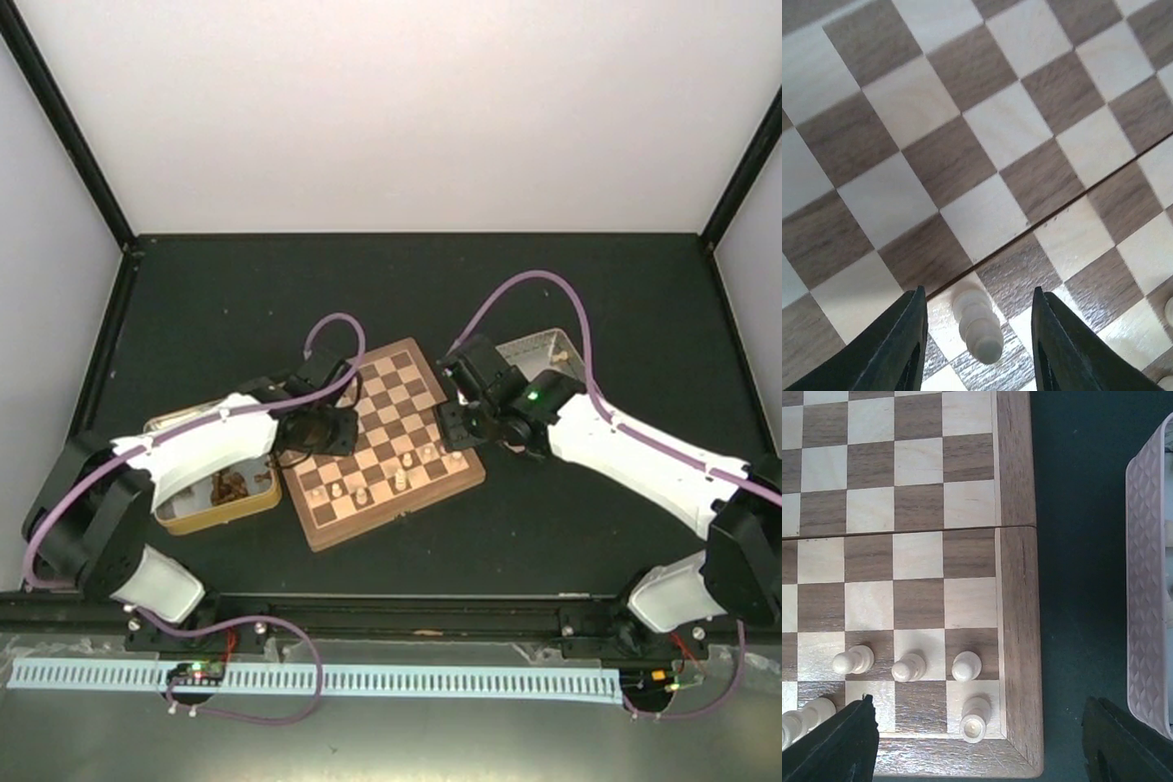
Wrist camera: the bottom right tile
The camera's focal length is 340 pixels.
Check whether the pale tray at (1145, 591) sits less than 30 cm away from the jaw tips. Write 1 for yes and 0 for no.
1
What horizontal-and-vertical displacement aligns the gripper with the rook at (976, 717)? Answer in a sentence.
The in-plane displacement between the gripper axis and the rook at (976, 717) amounts to 0.1 cm to the left and 5.0 cm down.
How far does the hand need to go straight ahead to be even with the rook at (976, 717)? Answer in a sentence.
The approach depth from the fingertips to the rook at (976, 717) is about 4.9 cm.
